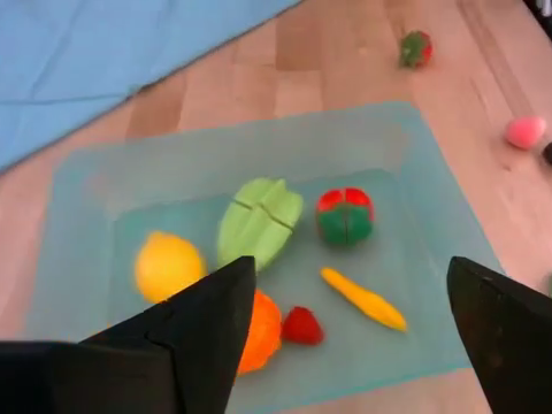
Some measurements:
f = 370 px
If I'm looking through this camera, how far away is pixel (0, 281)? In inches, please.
11.2in

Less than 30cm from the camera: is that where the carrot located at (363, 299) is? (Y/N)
Y

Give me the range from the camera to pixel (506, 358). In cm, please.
6.9cm

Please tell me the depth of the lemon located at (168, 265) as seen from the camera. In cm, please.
23.5cm

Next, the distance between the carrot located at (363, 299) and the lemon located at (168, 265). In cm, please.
12.7cm

